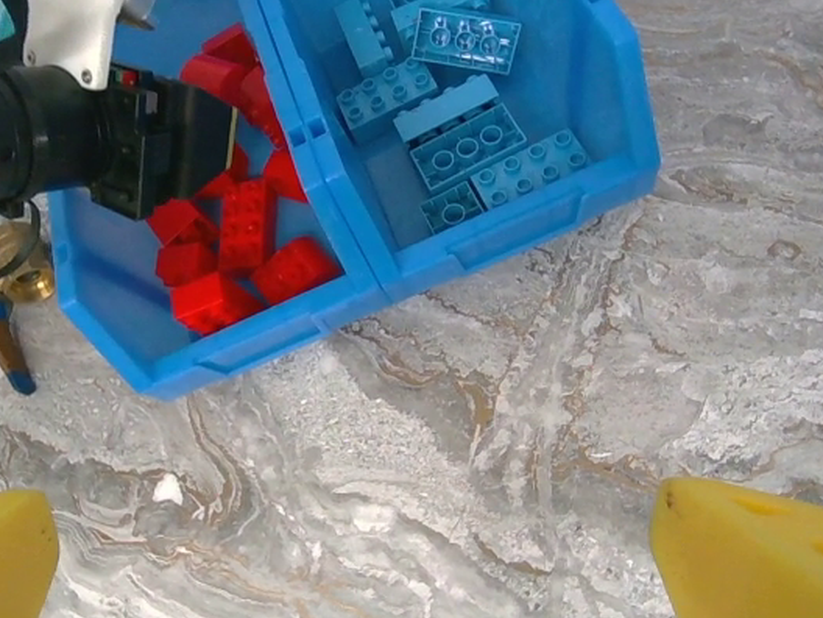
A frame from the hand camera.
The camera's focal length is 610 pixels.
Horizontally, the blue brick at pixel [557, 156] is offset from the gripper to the right.
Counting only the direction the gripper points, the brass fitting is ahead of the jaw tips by 34.1 centimetres.
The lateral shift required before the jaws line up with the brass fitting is 23.7 centimetres left.
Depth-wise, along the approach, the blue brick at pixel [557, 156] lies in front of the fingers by 27.9 centimetres.
